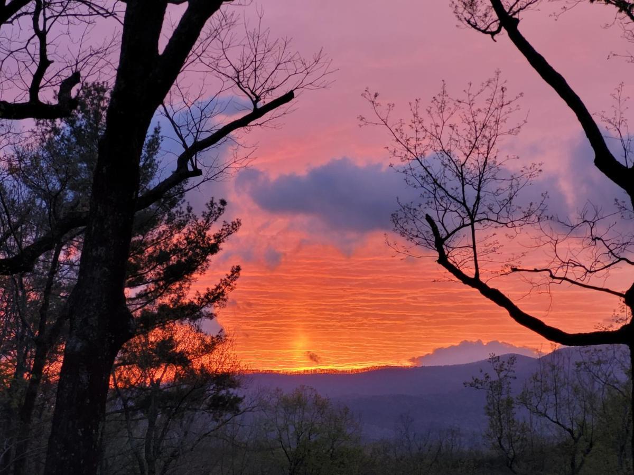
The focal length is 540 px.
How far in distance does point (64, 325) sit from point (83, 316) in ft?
37.7

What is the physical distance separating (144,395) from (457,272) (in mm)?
14535

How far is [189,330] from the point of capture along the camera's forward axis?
1905 cm

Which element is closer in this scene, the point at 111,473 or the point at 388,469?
the point at 111,473

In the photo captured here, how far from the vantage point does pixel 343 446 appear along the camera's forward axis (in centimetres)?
3544

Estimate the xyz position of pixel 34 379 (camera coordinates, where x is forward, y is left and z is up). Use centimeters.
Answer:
(1243, 650, -326)

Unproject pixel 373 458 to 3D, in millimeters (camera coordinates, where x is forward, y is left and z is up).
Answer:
(43656, -4591, -17914)

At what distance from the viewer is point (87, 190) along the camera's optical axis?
47.6 ft

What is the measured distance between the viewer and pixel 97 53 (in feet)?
24.5

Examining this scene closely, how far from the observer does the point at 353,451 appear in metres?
35.6

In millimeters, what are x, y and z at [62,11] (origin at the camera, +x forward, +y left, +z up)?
(6605, 3111, 2762)

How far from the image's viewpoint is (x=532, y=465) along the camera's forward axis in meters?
46.0

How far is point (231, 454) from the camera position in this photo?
34500mm

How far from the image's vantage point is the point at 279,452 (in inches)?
1499

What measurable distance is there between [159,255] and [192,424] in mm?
9040

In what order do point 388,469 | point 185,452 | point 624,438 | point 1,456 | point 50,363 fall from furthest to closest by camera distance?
point 388,469
point 624,438
point 185,452
point 50,363
point 1,456

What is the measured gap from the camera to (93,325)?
445cm

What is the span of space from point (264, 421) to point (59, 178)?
28923 mm

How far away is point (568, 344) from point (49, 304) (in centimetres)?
1573

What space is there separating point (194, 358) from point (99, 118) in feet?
31.9

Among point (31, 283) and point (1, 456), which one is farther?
point (31, 283)

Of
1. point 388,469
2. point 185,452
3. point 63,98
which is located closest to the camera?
point 63,98

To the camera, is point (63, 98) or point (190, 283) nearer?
point (63, 98)
